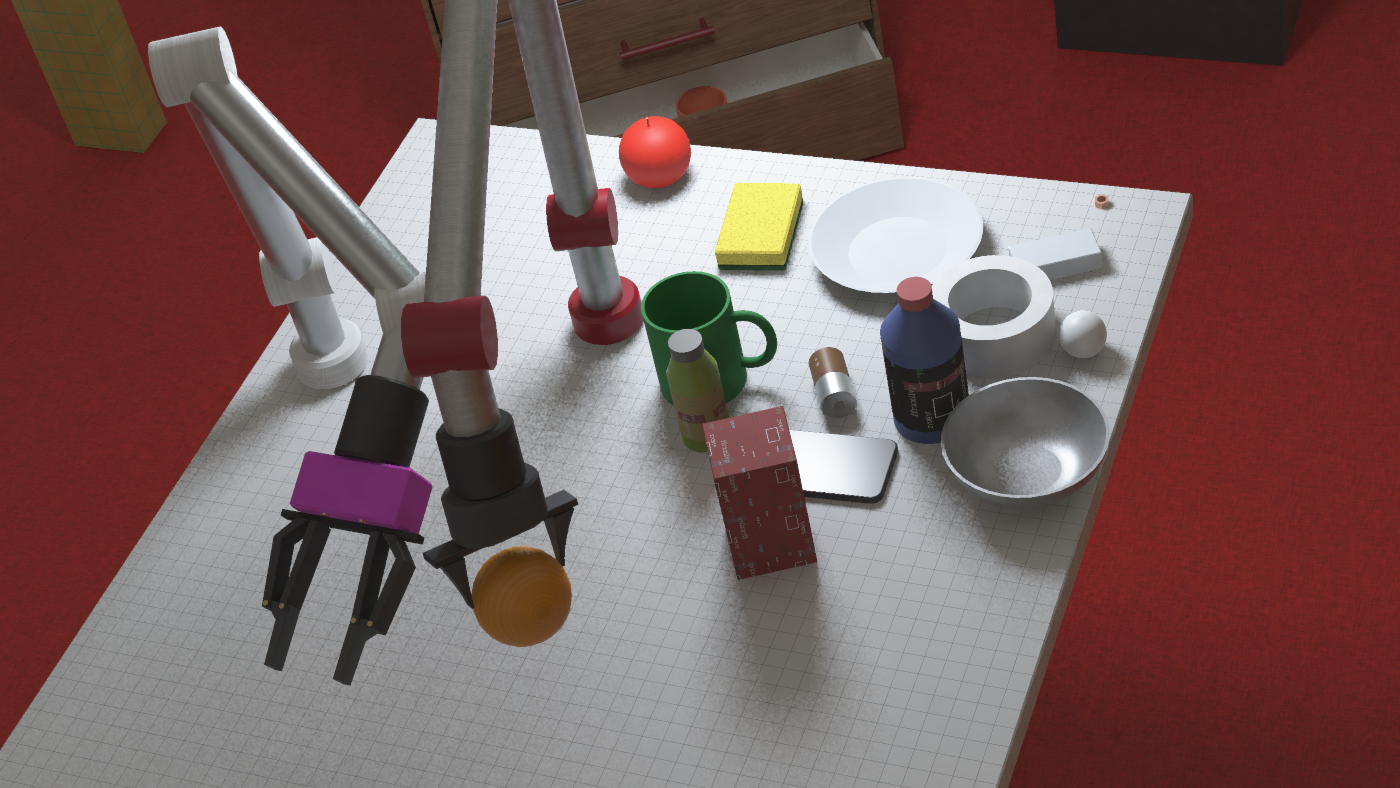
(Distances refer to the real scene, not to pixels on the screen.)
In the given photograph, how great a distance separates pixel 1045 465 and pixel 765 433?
0.860 ft

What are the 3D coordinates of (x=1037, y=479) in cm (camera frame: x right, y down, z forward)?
(29.1, 7.4, 209.5)

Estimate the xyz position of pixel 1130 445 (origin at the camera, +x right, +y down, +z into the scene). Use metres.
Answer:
(0.536, 0.064, 3.027)

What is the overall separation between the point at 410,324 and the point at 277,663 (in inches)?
14.29

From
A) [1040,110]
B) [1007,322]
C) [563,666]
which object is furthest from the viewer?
[1040,110]

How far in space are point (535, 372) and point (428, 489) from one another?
380 millimetres

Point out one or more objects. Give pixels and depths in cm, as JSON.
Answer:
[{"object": "mug", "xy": [706, 317], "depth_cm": 225.5}, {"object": "ball", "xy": [1082, 334], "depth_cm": 216.7}]

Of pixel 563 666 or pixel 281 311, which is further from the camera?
pixel 281 311

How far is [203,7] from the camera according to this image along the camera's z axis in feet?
13.436

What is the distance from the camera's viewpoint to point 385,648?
2.088 m

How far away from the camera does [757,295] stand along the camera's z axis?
2332 millimetres

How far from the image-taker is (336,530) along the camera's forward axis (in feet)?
7.217

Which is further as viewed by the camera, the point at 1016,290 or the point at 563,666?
the point at 1016,290

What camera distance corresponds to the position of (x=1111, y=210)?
233.4 centimetres

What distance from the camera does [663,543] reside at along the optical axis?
212.1 centimetres

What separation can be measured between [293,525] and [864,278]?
0.645 metres

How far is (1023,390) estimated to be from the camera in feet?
6.990

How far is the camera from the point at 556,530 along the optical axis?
180.3cm
